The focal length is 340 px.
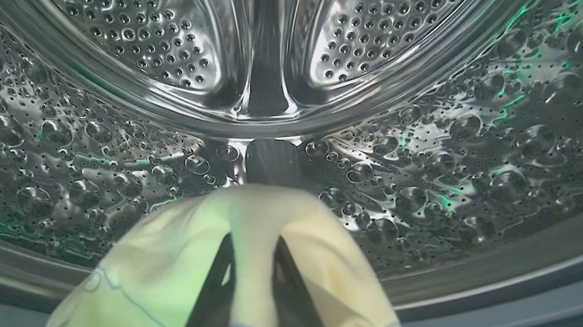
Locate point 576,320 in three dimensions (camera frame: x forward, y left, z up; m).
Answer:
(0.129, -0.108, -0.059)

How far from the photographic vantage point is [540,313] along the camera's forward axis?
0.138 meters

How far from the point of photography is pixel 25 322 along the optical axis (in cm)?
13.5

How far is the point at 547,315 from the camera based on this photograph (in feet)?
0.446

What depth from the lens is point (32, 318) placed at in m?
0.139

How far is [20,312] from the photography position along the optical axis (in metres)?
0.138

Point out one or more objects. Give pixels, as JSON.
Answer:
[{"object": "steel drum", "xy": [16, 133]}, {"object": "cream-yellow garment", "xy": [139, 311]}]

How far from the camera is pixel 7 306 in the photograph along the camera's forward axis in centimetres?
13.8

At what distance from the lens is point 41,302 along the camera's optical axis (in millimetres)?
151

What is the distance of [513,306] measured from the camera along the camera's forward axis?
144 mm
